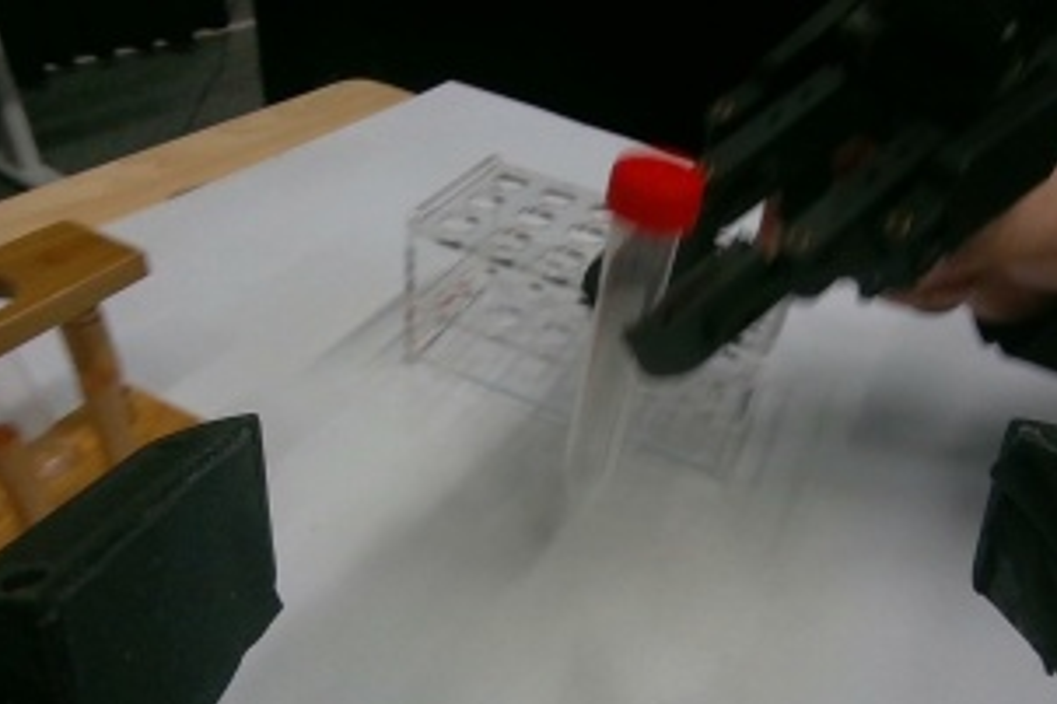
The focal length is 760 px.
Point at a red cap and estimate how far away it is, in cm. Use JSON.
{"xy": [652, 197], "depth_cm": 16.2}
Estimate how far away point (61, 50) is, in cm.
197.2
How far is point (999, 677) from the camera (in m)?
0.27
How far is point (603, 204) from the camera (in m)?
0.34
